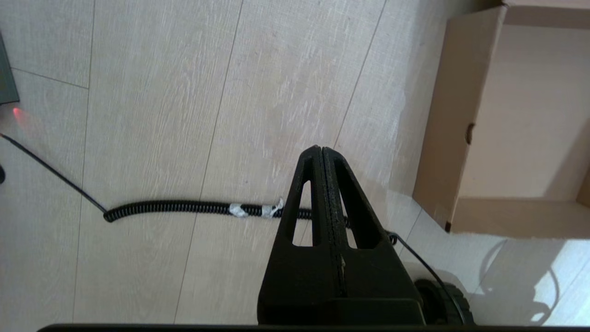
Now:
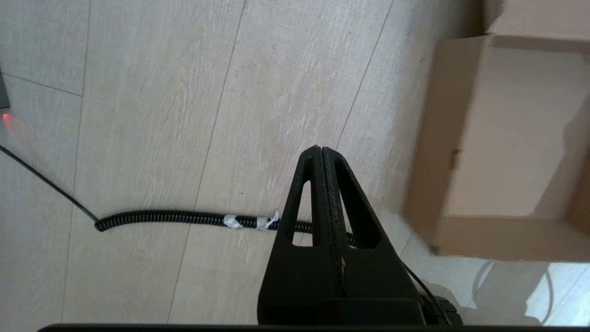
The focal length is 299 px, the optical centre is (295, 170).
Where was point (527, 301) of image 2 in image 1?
[535, 286]
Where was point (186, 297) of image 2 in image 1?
[194, 287]
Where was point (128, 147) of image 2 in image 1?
[134, 138]
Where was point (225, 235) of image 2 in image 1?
[231, 224]
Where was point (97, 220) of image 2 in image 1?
[105, 211]
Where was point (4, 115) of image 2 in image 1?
[14, 109]
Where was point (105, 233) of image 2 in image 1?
[114, 224]
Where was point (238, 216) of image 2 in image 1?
[243, 205]
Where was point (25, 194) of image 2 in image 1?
[35, 187]
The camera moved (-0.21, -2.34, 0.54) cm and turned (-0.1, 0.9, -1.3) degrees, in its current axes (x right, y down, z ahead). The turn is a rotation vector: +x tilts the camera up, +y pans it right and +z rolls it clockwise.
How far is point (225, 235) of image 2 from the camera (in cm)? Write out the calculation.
Same point in image 1: (231, 224)
Lens distortion: small
Corrected for the turn = (231, 224) rotated by (0.1, -0.9, 1.3) degrees = (225, 222)
Parallax in y = 222 - 235 = -13 px
Pixels from centre = 222 - 170 = 52 px
Depth = (focal length * move down - pixels from centre * move ahead) / parallax = (299 * (-2.34) - 52 * 0.54) / (-13) = (-699.66 - 28.08) / (-13) = -727.74 / (-13) = 56.0 cm
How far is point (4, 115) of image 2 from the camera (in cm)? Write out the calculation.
Same point in image 1: (14, 109)
Lens distortion: small
Corrected for the turn = (14, 109) rotated by (0.1, -0.9, 1.3) degrees = (6, 101)
Parallax in y = 101 - 115 = -14 px
Pixels from centre = 101 - 170 = -69 px
Depth = (focal length * move down - pixels from centre * move ahead) / parallax = (299 * (-2.34) - (-69) * 0.54) / (-14) = (-699.66 - (-37.26)) / (-14) = -662.4 / (-14) = 47.3 cm
